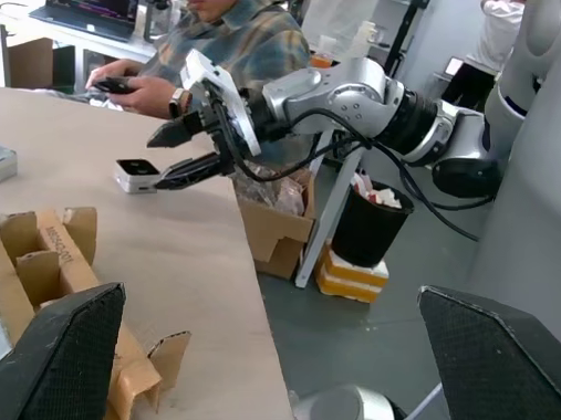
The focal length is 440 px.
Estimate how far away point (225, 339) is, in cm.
30.0
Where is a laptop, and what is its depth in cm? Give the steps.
Position in the image: (111, 19)
Edges: (42, 20), (135, 20)
Apparent size = 135 − 42 = 93 px
True size ≈ 27.9 cm
Distance = focal length × true size ÷ apparent size = 440 × 27.9 ÷ 93 = 132.0 cm
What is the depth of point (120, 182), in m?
0.45
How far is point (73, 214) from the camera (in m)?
0.31
